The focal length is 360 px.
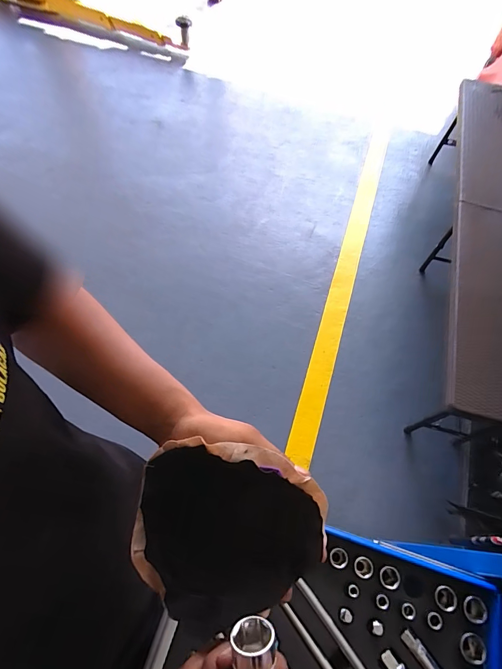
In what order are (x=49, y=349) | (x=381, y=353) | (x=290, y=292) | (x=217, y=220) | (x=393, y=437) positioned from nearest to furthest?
(x=49, y=349) < (x=393, y=437) < (x=381, y=353) < (x=290, y=292) < (x=217, y=220)

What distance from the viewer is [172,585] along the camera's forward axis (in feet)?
0.915

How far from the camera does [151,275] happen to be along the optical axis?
160.1 cm

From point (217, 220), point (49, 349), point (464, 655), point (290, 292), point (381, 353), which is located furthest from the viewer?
point (217, 220)

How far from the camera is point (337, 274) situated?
1794 mm

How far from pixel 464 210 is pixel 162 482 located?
5.179 feet

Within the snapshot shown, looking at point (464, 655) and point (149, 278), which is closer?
point (464, 655)

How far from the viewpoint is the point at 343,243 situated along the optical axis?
1871 millimetres

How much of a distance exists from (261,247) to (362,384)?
844 millimetres

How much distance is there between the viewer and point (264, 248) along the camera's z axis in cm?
184.4

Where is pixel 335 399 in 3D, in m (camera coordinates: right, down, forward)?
(0.370, 0.285, 1.540)

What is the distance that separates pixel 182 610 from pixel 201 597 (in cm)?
1.6

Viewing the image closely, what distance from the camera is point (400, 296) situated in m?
1.705

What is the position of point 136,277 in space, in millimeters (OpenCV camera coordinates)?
(-490, -242, 1572)

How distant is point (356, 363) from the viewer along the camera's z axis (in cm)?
156.7

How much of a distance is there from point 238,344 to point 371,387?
60.1cm

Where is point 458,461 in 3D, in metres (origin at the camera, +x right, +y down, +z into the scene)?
(0.769, 0.469, 1.280)

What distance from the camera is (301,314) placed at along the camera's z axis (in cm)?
166.9

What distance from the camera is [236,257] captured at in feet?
5.899

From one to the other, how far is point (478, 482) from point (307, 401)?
676 mm

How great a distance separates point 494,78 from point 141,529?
2.697 m

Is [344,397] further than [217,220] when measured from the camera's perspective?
No

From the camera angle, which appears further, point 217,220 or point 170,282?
point 217,220
